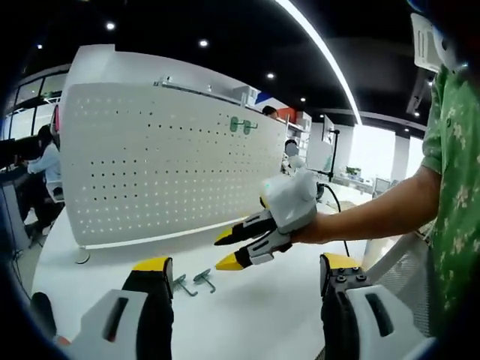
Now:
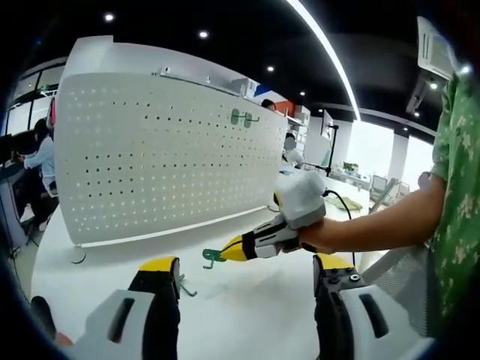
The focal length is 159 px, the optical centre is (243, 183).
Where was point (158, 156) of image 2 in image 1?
[161, 162]
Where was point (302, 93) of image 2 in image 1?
[303, 99]
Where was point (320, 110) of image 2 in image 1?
[321, 116]
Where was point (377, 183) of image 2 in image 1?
[380, 186]
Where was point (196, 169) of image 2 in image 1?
[197, 175]
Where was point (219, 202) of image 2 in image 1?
[220, 207]
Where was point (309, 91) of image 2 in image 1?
[309, 97]
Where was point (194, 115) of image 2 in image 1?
[195, 124]
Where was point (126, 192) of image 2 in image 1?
[130, 196]
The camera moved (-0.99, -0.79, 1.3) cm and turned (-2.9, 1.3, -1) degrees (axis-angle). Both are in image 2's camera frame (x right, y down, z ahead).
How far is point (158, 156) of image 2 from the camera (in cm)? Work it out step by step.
Same point in image 1: (161, 162)
Lens distortion: too large to triangulate
Depth ≈ 30.2 cm
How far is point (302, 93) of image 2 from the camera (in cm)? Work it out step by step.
Same point in image 1: (303, 99)
Lens distortion: too large to triangulate
Depth ≈ 394.8 cm
